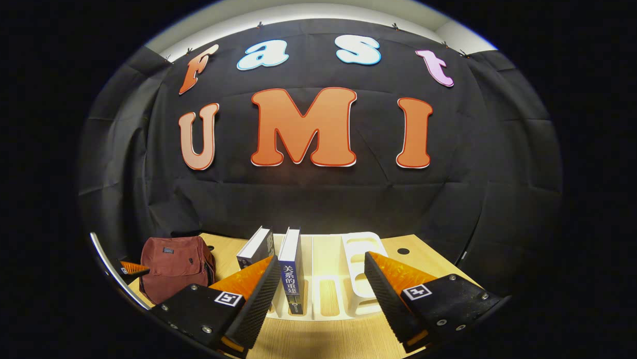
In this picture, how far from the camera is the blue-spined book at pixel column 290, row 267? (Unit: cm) 22.6cm
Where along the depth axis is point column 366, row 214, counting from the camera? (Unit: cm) 59.3cm
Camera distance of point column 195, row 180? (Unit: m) 0.603m
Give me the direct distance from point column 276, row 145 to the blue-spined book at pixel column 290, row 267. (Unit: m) 0.420m
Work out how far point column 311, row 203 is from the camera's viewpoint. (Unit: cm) 58.1cm
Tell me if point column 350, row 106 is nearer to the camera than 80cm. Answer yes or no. yes
